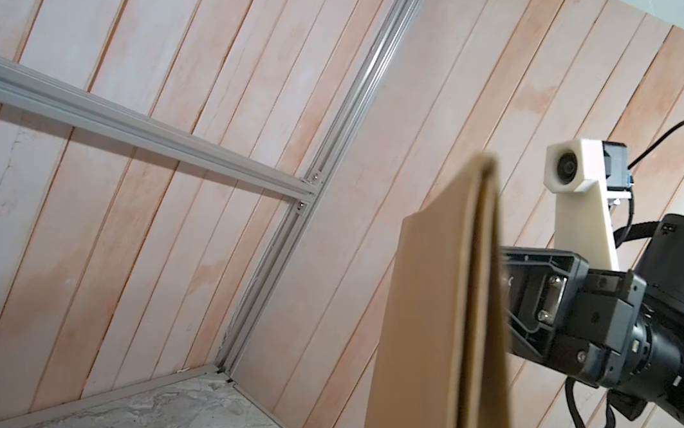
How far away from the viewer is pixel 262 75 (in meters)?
0.70

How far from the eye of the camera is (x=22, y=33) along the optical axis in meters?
0.47

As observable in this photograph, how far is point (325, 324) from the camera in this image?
85.9 cm

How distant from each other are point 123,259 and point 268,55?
335 mm

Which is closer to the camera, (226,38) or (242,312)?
(226,38)

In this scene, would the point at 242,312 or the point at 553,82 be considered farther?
the point at 242,312

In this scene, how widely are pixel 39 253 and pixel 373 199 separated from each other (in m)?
0.50

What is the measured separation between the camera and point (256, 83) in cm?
70.1

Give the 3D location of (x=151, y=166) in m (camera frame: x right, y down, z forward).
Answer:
(-0.235, -0.053, 0.627)

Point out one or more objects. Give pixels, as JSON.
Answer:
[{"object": "bag", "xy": [411, 364]}]

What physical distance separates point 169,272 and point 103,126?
26.0 centimetres

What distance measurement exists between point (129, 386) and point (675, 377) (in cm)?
74.2

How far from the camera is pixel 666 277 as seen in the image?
26.5 centimetres

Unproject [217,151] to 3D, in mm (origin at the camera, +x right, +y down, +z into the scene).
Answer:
(-167, -78, 672)

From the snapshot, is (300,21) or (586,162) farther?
(300,21)

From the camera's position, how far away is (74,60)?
0.52 m

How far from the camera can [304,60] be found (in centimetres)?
75.3

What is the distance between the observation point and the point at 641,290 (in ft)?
0.72
